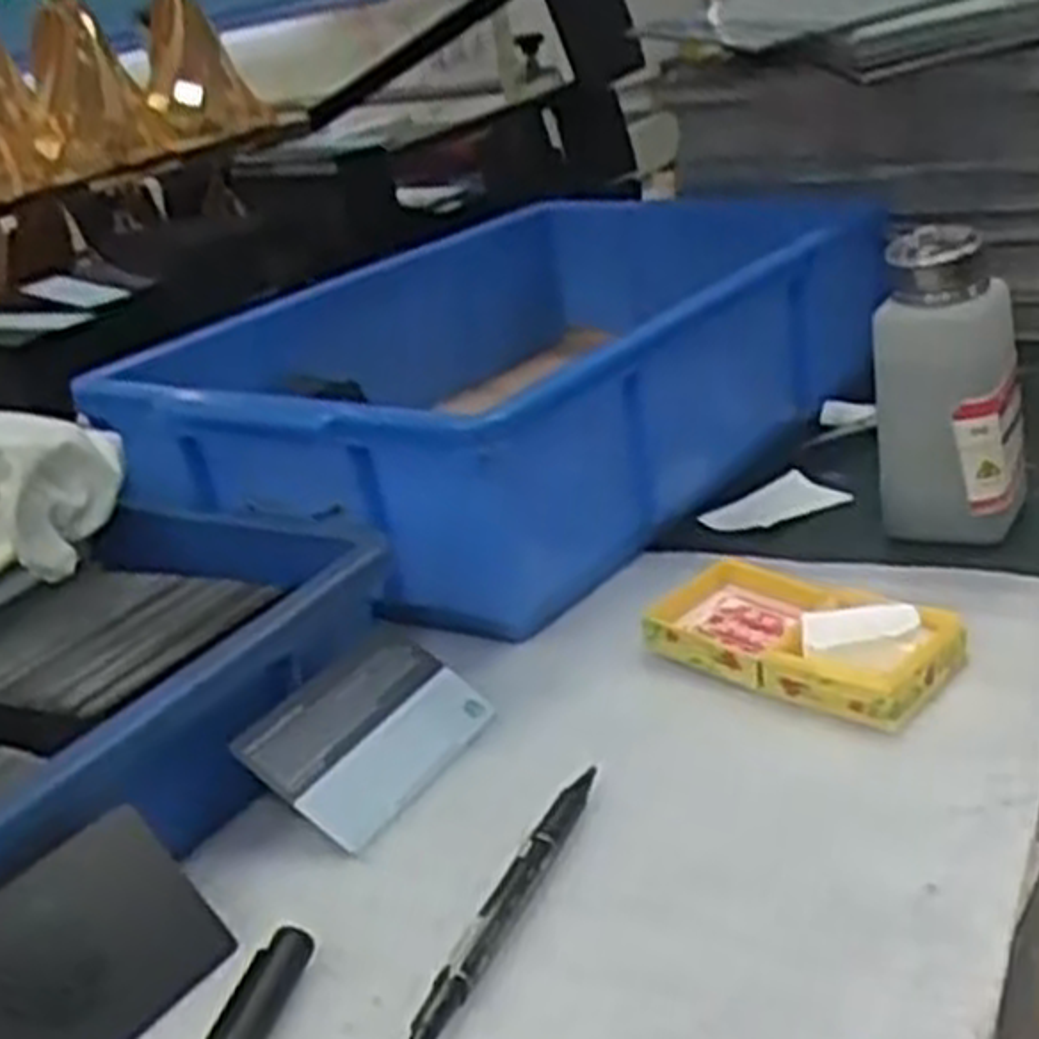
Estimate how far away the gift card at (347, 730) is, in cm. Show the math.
Edges: (434, 655), (287, 804)
Real size ≈ 7.1 cm
Apparent size = √((434 - 287)² + (804 - 655)²) = 209 px
Focal length ≈ 1390 px
Distance = focal length × real size / apparent size = 1390 × 7.1 / 209 = 47.2 cm
